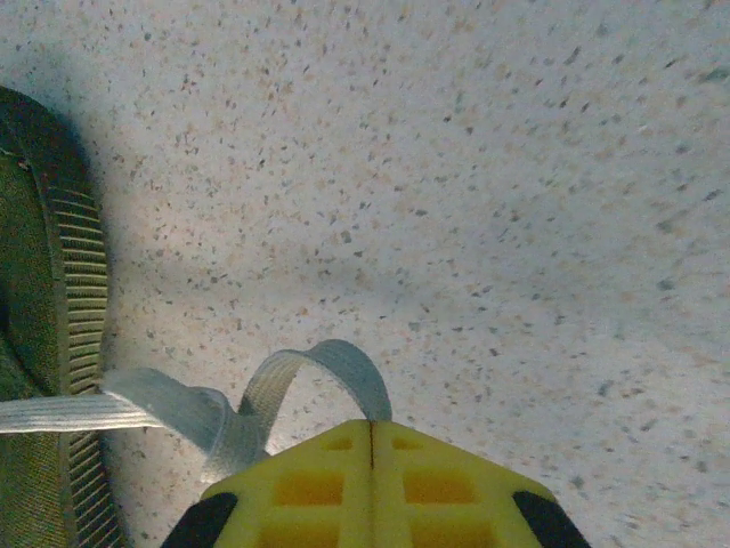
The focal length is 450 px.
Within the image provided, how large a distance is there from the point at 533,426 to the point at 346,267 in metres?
0.08

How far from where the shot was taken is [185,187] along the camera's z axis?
0.18 meters

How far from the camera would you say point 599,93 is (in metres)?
0.14

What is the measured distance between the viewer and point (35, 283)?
0.523 ft

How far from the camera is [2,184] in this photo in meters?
0.16

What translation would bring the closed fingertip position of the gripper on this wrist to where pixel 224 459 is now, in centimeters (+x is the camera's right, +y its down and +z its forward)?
(-3.6, 0.9, 1.4)

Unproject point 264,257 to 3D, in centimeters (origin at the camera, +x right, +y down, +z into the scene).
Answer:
(-4.0, -0.8, 17.2)

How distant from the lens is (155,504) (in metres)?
0.19

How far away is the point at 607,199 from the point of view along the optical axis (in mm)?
136

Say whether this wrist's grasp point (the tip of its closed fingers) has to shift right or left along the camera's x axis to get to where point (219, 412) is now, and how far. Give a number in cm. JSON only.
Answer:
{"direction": "left", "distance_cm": 4.0}

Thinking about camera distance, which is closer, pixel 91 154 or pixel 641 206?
pixel 641 206

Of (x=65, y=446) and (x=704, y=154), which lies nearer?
(x=704, y=154)

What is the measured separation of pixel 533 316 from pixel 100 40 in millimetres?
210

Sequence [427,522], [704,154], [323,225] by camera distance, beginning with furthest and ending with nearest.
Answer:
[323,225] > [704,154] > [427,522]

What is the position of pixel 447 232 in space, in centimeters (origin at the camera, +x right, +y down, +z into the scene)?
(2.7, -1.6, 15.1)

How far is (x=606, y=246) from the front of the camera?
13.7 cm

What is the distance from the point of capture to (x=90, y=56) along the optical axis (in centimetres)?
19.3

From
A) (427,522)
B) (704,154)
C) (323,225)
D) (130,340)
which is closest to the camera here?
(427,522)

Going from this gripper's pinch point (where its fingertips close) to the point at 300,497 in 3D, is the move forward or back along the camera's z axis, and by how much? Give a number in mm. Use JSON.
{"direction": "back", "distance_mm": 21}

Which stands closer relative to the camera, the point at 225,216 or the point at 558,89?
the point at 558,89

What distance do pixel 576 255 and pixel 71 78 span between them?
0.22m

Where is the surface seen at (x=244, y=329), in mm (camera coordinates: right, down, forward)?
(-48, 20, 177)

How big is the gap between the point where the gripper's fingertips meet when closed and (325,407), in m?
0.08

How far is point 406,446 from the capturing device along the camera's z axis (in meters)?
0.08

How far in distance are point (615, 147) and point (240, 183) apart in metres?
0.13

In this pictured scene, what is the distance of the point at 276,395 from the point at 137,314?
10.5 centimetres
